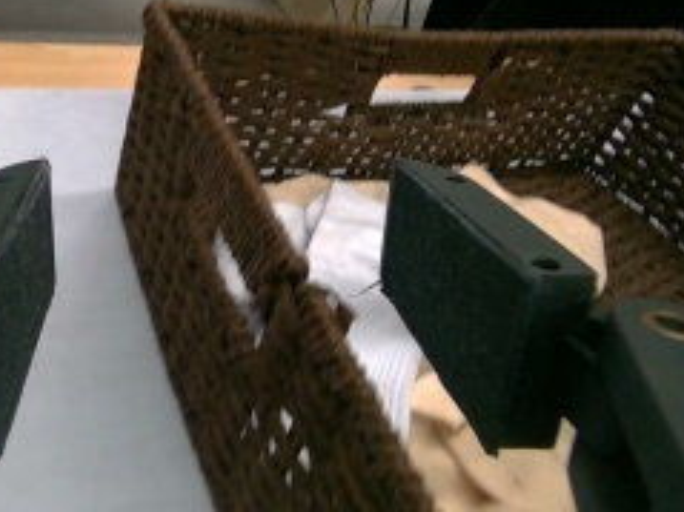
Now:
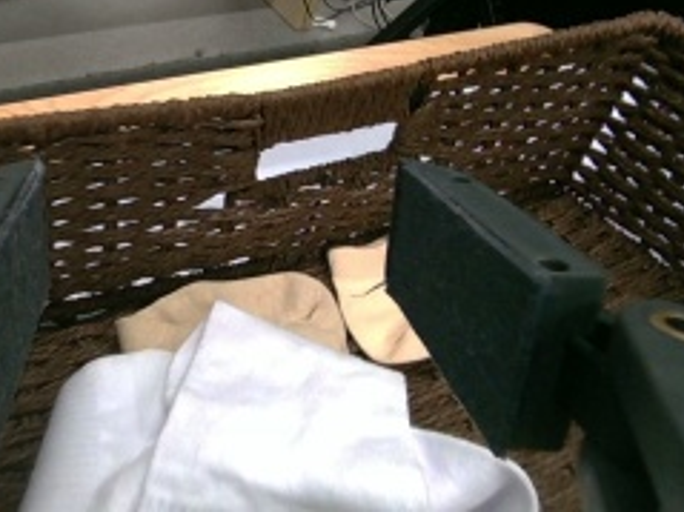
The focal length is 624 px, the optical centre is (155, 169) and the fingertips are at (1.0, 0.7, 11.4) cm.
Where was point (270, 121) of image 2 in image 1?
[394, 52]
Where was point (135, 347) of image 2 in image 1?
[279, 200]
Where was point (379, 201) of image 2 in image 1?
[451, 138]
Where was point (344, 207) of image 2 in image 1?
[426, 138]
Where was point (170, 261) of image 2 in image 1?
[297, 154]
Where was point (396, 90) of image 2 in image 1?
[482, 49]
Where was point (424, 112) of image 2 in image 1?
[498, 73]
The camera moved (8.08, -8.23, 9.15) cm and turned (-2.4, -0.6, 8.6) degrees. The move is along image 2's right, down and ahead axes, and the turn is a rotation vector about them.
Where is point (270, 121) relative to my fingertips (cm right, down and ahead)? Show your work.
Same point in image 1: (394, 52)
Lens distortion: small
Corrected for the turn = (394, 52) rotated by (2.4, 0.6, -8.6) degrees = (381, -11)
Disparity in y = -11 - 121 = -132 px
Pixels from centre = -11 - 169 = -180 px
Depth = (focal length * move down - pixels from centre * move ahead) / disparity = (624 * (-8.23) - (-180) * 9.15) / (-132) = (-5135.52 - (-1647)) / (-132) = -3488.52 / (-132) = 26.4 cm
Right of the camera = (x - centre x) * depth / focal length = (270 - 155) * 26.4 / 624 = 4.9 cm
Down from the camera = (y - centre y) * depth / focal length = (121 - 169) * 26.4 / 624 = -2.0 cm
From the fingertips = (right, down, depth) - fingertips = (4.9, -2.0, 26.4) - (1.0, 0.7, 11.4) = (3.9, -2.7, 15.0) cm
If I closed now, would that point be between the fingertips? no
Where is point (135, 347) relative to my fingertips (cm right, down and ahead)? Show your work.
Same point in image 1: (279, 200)
Lens distortion: small
Corrected for the turn = (279, 200) rotated by (2.4, 0.6, -8.6) degrees = (287, 155)
Disparity in y = 155 - 347 = -192 px
Pixels from centre = 155 - 169 = -14 px
Depth = (focal length * move down - pixels from centre * move ahead) / disparity = (624 * (-8.23) - (-14) * 9.15) / (-192) = (-5135.52 - (-128.1)) / (-192) = -5007.42 / (-192) = 26.1 cm
Right of the camera = (x - centre x) * depth / focal length = (135 - 155) * 26.1 / 624 = -0.8 cm
Down from the camera = (y - centre y) * depth / focal length = (347 - 169) * 26.1 / 624 = 7.4 cm
From the fingertips = (right, down, depth) - fingertips = (-0.8, 7.4, 26.1) - (1.0, 0.7, 11.4) = (-1.8, 6.7, 14.7) cm
If I closed now, would that point be between the fingertips? no
